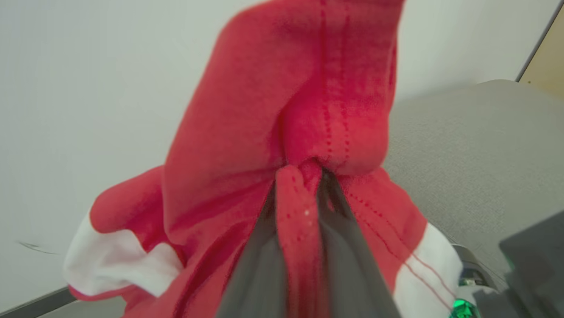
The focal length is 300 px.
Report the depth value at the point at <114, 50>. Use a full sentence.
The point at <114, 50> is at a depth of 390 mm.
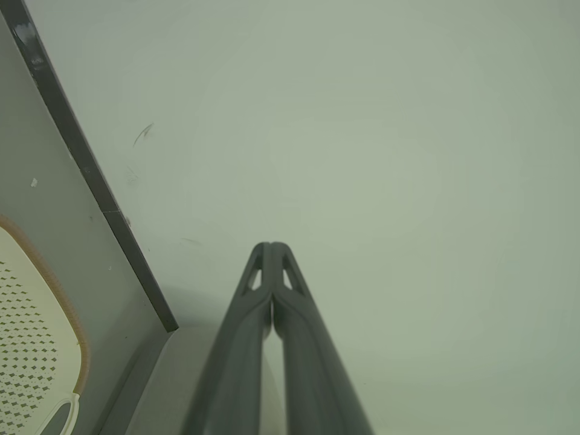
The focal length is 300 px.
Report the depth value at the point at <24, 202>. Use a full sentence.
The point at <24, 202> is at a depth of 465 mm.
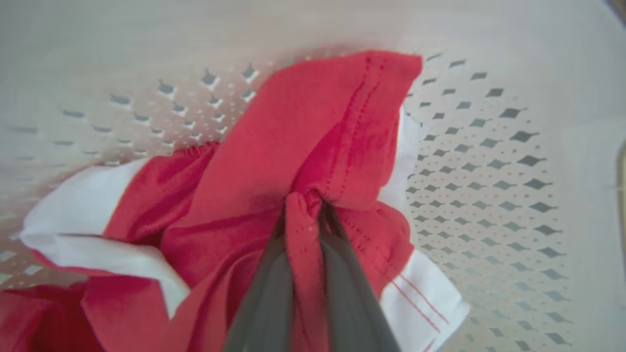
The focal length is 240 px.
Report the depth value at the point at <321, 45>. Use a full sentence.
The point at <321, 45> is at a depth of 99 mm.
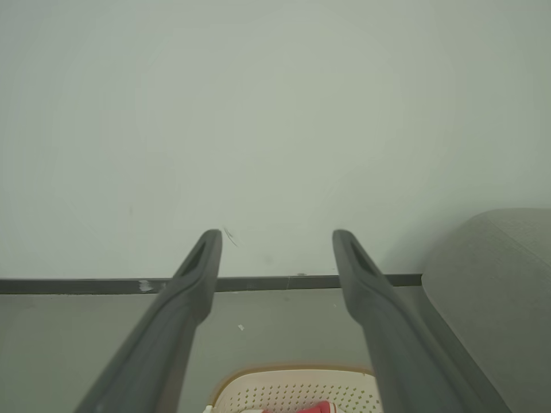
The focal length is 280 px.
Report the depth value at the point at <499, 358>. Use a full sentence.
The point at <499, 358> is at a depth of 434 mm.
